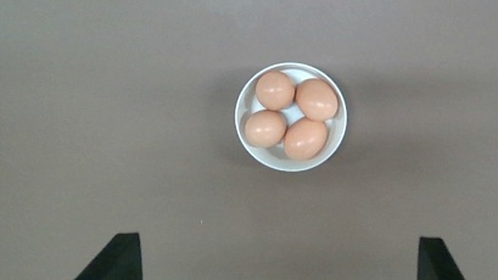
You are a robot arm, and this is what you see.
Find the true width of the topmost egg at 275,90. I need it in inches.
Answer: About 1.6 inches
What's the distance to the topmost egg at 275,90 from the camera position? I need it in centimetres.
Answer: About 49.3 centimetres
